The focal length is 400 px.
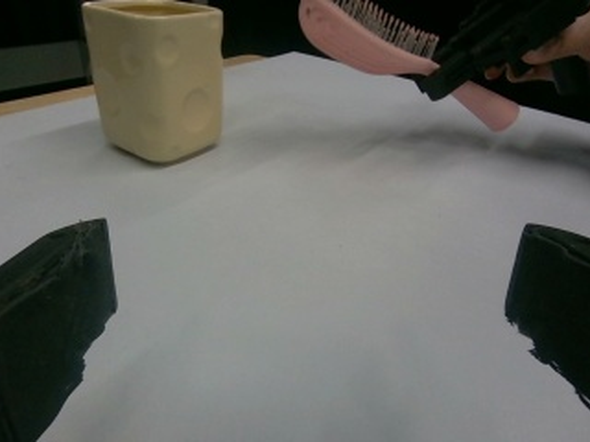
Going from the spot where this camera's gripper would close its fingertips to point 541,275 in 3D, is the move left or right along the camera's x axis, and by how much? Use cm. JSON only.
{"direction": "right", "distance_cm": 4.5}

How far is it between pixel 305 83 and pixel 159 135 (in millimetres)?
304

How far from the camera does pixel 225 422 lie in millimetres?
156

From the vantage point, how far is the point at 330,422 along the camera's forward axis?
0.529 ft

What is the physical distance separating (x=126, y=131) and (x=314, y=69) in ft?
1.286

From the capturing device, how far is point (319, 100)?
0.498m

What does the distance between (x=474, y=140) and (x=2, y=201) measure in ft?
1.419

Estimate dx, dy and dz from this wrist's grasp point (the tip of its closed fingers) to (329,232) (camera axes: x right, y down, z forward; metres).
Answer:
(0.019, 0.000, 0.155)

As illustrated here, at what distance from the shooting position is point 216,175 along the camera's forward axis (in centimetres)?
31.6

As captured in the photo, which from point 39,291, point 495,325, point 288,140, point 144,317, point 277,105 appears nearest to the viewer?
point 39,291

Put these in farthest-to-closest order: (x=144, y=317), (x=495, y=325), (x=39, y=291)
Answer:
(x=495, y=325) → (x=144, y=317) → (x=39, y=291)

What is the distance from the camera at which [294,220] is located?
278 millimetres

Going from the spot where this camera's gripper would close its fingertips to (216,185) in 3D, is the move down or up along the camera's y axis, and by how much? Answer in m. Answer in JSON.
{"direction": "up", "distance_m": 0.035}

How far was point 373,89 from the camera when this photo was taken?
1.835 ft

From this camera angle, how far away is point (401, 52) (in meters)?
0.330

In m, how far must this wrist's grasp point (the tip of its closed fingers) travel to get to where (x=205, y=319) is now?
0.104

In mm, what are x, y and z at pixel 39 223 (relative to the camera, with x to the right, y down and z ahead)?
(-161, 2, 242)

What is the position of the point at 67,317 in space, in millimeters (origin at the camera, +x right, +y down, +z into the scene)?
(-41, 17, 69)

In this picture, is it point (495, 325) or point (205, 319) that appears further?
point (495, 325)

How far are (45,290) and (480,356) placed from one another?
196 mm

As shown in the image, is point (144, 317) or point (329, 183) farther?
point (329, 183)

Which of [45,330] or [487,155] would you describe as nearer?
[45,330]

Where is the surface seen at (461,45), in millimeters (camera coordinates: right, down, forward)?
(147, -156, 362)

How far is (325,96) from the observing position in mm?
514

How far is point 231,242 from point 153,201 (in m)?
0.071

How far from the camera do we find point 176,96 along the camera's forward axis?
0.290 metres

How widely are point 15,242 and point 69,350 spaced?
20.0 centimetres
